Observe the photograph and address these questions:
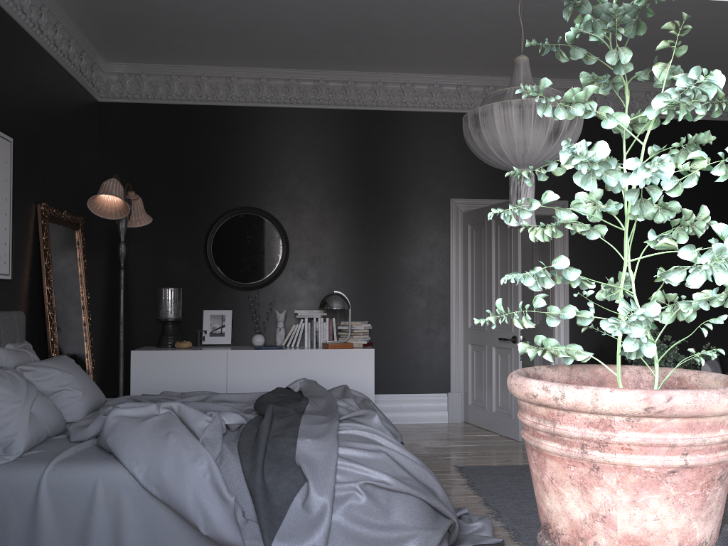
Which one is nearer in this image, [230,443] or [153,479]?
[153,479]

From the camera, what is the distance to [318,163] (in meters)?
7.04

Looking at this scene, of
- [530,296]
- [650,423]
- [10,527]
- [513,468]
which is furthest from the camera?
[530,296]

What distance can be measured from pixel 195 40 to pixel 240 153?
127 cm

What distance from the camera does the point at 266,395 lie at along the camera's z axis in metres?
4.18

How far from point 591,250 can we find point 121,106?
551 cm

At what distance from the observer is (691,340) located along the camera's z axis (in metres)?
7.42

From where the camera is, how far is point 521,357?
616cm

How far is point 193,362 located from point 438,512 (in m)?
3.63

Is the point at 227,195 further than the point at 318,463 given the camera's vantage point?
Yes

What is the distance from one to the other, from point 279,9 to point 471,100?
8.59 ft

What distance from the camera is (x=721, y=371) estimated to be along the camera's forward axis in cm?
619

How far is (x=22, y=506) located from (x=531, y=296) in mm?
11015

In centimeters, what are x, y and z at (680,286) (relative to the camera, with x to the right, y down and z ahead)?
(372, 1, 742)

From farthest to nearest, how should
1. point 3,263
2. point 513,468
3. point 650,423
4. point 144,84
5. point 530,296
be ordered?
point 530,296, point 144,84, point 513,468, point 3,263, point 650,423

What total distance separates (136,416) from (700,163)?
10.1 feet

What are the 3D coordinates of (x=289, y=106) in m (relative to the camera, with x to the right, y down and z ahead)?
(-0.83, -1.99, 7.01)

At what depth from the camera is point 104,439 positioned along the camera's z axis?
127 inches

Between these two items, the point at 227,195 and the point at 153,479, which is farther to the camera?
the point at 227,195

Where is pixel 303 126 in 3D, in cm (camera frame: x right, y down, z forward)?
(-68, -178, 703)

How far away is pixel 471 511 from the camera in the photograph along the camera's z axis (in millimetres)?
4114

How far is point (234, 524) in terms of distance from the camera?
2849 mm

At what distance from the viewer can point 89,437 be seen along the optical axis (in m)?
3.47
